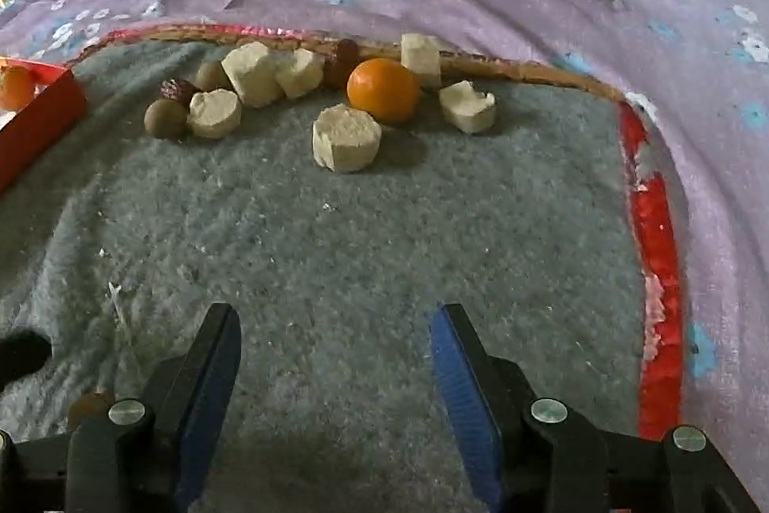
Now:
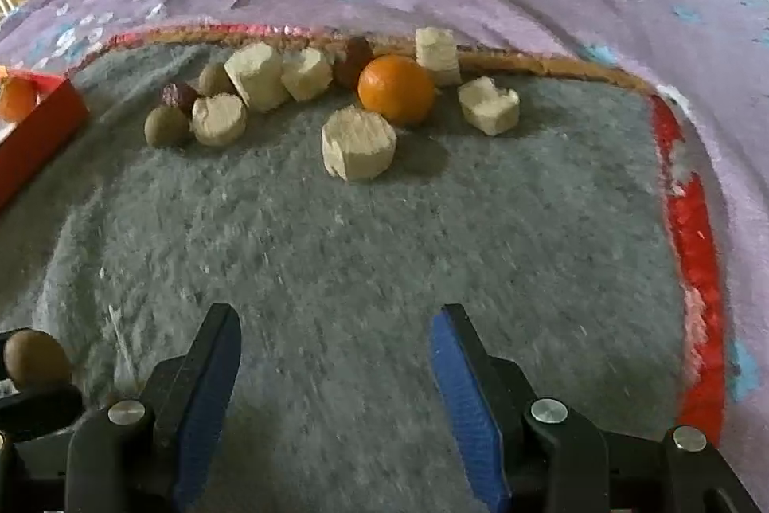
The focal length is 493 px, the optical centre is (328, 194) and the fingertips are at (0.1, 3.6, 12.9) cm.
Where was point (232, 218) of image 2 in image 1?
[226, 204]
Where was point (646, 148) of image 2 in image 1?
[612, 149]
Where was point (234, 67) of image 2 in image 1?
[231, 64]
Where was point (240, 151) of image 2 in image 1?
[235, 142]
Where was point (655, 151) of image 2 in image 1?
[621, 152]
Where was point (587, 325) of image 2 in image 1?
[554, 305]
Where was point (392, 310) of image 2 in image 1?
[375, 288]
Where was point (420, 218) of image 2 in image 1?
[402, 207]
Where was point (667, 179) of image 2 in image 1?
[631, 177]
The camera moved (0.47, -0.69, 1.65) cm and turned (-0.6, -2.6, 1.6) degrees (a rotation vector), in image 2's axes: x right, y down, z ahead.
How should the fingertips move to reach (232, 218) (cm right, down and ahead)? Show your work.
In image 1: (226, 204)
Lens distortion: small
Corrected for the turn = (226, 204) rotated by (0.6, 2.6, -1.6) degrees = (249, 201)
Disparity in x = 249 − 232 = 17 px
Pixels from centre = 249 − 328 = -79 px
Depth = (focal length × move right − pixels from centre × move ahead) ÷ disparity = (493 × 0.47 − (-79) × 1.65) ÷ 17 = (231.71 − (-130.35)) ÷ 17 = 362.06 ÷ 17 = 21.3 cm
Right of the camera ≈ -4.3 cm
Down from the camera ≈ 1.1 cm
From the fingertips = (right, down, depth) − fingertips = (-4.3, 1.1, 21.3) − (0.1, 3.6, 12.9) = (-4.4, -2.5, 8.4) cm
Would the fingertips close on that exact spot? no
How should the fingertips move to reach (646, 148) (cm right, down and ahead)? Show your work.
In image 1: (612, 149)
Lens distortion: large, but it has little effect on this depth
Corrected for the turn = (612, 149) rotated by (0.6, 2.6, -1.6) degrees = (641, 134)
Disparity in y = 134 − 148 = -14 px
Pixels from centre = 134 − 194 = -60 px
Depth = (focal length × move down − pixels from centre × move ahead) ÷ disparity = (493 × (-0.69) − (-60) × 1.65) ÷ (-14) = (-340.17 − (-99)) ÷ (-14) = -241.17 ÷ (-14) = 17.2 cm
Right of the camera ≈ 13.1 cm
Down from the camera ≈ -1.9 cm
From the fingertips = (right, down, depth) − fingertips = (13.1, -1.9, 17.2) − (0.1, 3.6, 12.9) = (13.0, -5.5, 4.3) cm
Would the fingertips close on that exact spot? no
